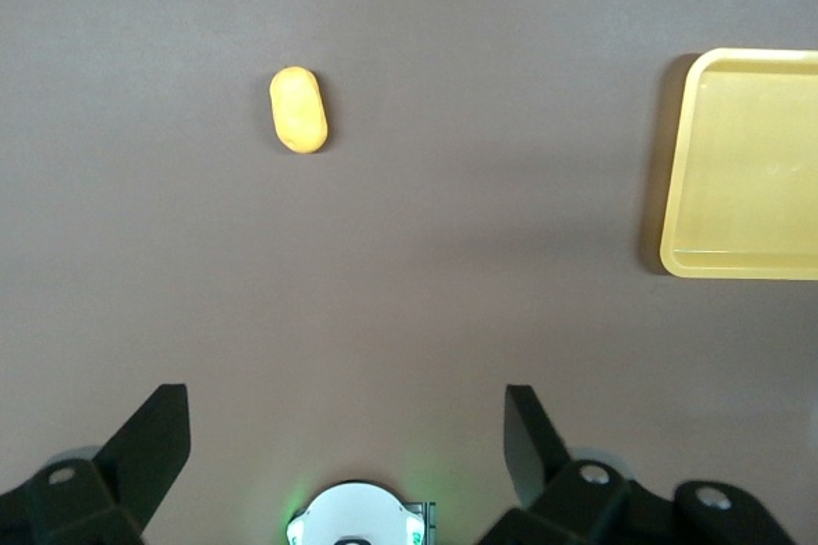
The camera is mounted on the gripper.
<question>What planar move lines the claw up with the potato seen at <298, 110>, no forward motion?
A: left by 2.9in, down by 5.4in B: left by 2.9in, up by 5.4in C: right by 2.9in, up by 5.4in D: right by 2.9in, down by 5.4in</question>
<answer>B</answer>
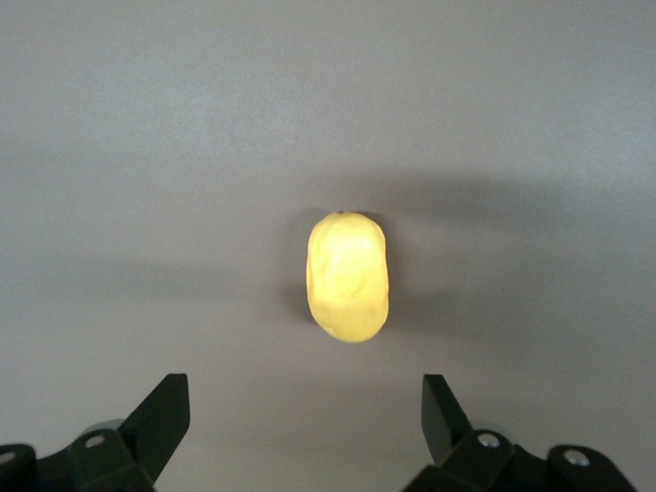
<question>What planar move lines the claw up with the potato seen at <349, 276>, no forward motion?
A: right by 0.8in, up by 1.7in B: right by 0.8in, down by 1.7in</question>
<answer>A</answer>
